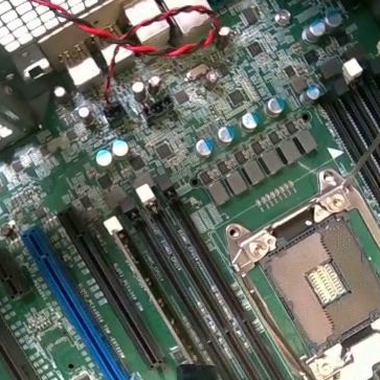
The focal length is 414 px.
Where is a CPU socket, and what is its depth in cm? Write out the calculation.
Position in the image: (324, 283)
Edges: (287, 215), (374, 365)
Size in the image = √((374 − 287)² + (365 − 215)²) = 173 px
Real size ≈ 8.6 cm
Depth = focal length × real size ÷ size in the image = 414 × 8.6 ÷ 173 = 20.6 cm
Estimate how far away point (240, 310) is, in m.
0.207
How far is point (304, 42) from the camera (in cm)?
21.1
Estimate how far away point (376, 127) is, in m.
0.212
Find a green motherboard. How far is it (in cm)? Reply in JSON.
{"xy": [177, 157], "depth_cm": 21.1}
